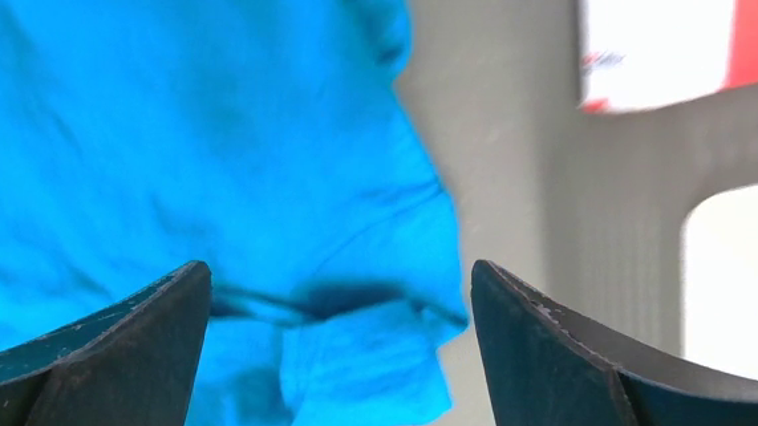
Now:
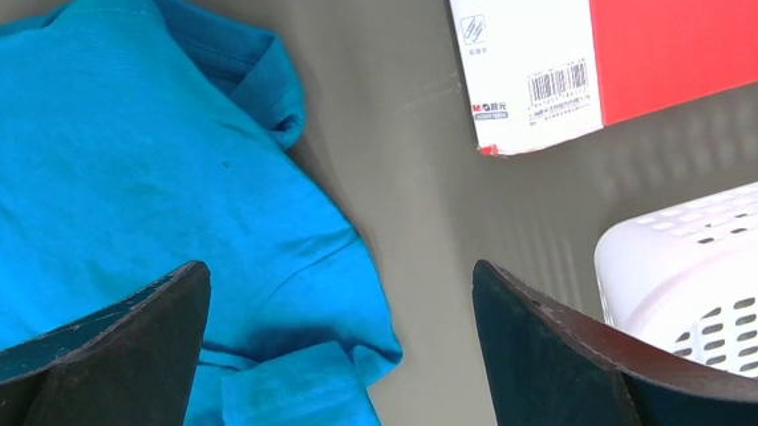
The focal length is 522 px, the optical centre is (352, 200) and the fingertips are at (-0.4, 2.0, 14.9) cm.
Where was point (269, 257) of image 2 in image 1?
[344, 206]
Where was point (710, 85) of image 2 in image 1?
out of view
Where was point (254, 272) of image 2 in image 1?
[325, 222]
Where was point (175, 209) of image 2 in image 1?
[254, 142]
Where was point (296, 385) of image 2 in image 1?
[360, 345]
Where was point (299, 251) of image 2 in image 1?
[377, 201]
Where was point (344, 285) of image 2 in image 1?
[419, 242]
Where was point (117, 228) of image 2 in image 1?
[187, 159]
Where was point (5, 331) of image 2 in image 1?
[50, 269]
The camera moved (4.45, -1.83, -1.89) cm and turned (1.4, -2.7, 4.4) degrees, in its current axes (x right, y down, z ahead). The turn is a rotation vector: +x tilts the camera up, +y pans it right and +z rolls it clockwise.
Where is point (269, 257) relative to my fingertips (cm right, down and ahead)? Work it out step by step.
Match in image 1: (344, 206)
Lens distortion: small
With the camera's turn undone = (344, 206) rotated by (-1.4, 2.7, -4.4) degrees = (370, 218)
Shift in x = 370 - 269 = 101 px
Pixels from centre = 370 - 352 = 18 px
Depth = (focal length · move right - pixels from centre · move ahead) / shift = (522 · 4.45 - 18 · (-1.89)) / 101 = (2322.9 - (-34.02)) / 101 = 2356.92 / 101 = 23.3 cm
Right of the camera = (x - centre x) · depth / focal length = (269 - 352) · 23.3 / 522 = -3.7 cm
Down from the camera = (y - centre y) · depth / focal length = (257 - 200) · 23.3 / 522 = 2.5 cm
Offset = (right, down, depth) - fingertips = (-3.7, 2.5, 23.3) - (-0.4, 2.0, 14.9) = (-3.3, 0.5, 8.4) cm
Between the fingers? no
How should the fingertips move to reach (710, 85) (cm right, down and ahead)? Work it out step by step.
Match in image 1: out of view, so can't triangulate
Estimated depth ≈ 20.6 cm
Right of the camera ≈ 14.3 cm
Down from the camera ≈ -4.6 cm
Offset = (right, down, depth) - fingertips = (14.3, -4.6, 20.6) - (-0.4, 2.0, 14.9) = (14.7, -6.6, 5.7) cm
Between the fingers? no
